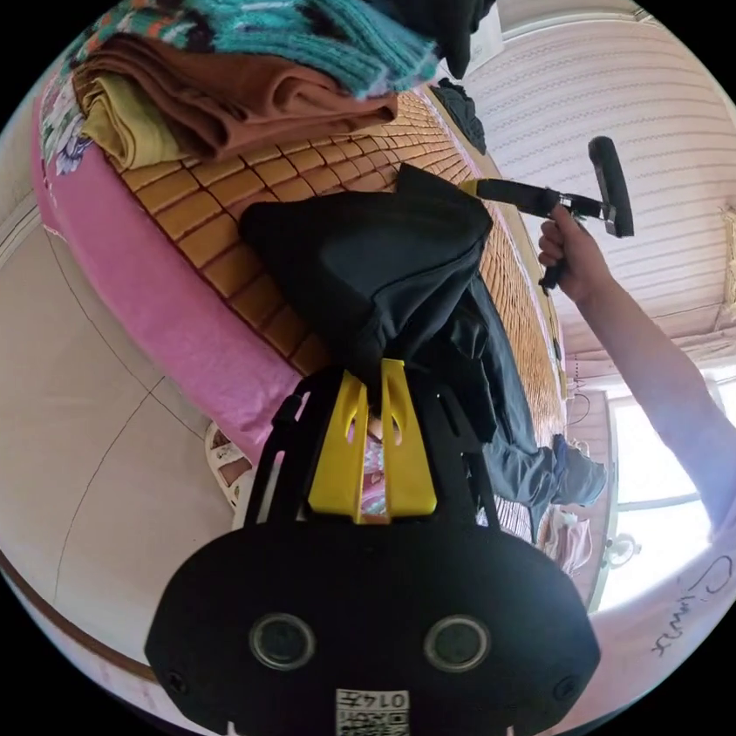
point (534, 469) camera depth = 0.505 m
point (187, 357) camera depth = 0.134 m
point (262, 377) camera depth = 0.150 m
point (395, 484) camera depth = 0.068 m
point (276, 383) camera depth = 0.154 m
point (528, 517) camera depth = 0.521 m
